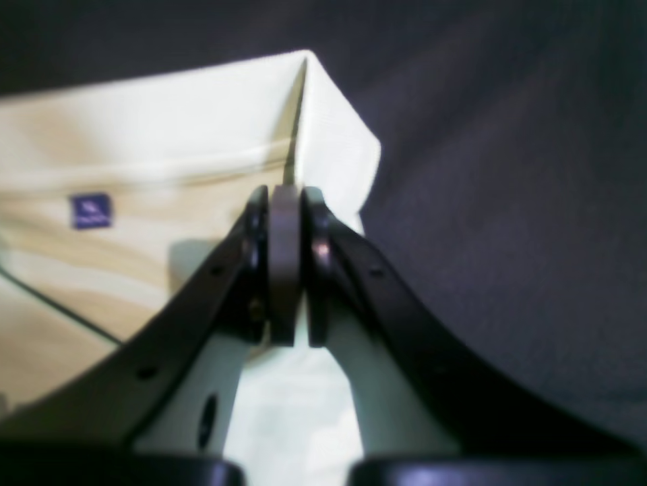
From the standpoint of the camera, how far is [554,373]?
197 millimetres

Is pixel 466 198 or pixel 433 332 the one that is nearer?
pixel 433 332

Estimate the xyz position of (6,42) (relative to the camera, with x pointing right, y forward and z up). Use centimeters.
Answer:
(-14.3, 15.4, 9.0)

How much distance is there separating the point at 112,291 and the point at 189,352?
115 mm

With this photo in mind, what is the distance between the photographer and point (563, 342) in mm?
198

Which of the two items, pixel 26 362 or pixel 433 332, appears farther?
pixel 26 362

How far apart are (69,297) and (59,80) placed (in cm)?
9.8

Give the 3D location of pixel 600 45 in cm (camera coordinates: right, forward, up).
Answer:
(13.6, 19.2, 9.7)

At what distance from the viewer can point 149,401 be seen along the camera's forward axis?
49 millimetres

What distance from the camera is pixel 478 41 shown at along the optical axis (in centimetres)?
18.3

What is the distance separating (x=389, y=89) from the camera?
0.18 metres

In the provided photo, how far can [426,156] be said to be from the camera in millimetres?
183

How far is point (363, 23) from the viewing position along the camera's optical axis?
6.89 inches

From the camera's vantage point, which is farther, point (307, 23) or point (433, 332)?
point (307, 23)

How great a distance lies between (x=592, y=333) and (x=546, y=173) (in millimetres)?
86

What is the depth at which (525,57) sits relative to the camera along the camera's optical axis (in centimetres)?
18.7

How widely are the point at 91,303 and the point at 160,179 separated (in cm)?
6.1

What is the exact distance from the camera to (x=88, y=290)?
15.1 cm

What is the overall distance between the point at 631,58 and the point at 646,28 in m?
0.02

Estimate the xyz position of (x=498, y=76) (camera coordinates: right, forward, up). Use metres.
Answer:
(0.084, 0.186, 0.080)

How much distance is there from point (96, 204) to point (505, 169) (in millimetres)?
190
